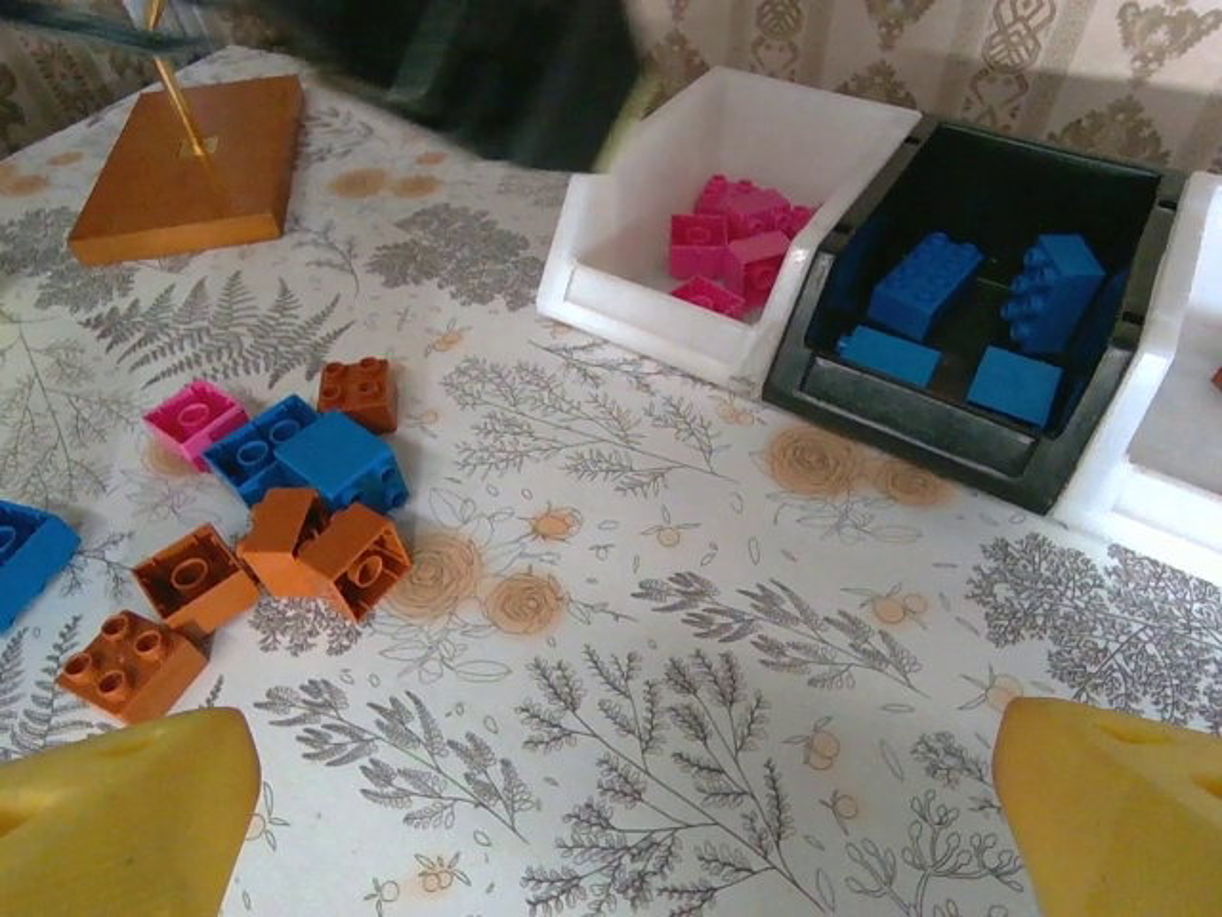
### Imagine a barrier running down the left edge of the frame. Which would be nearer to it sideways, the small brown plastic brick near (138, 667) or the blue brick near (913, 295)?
the small brown plastic brick

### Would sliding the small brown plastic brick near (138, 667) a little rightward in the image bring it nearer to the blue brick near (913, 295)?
yes

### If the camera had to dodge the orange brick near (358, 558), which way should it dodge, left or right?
right

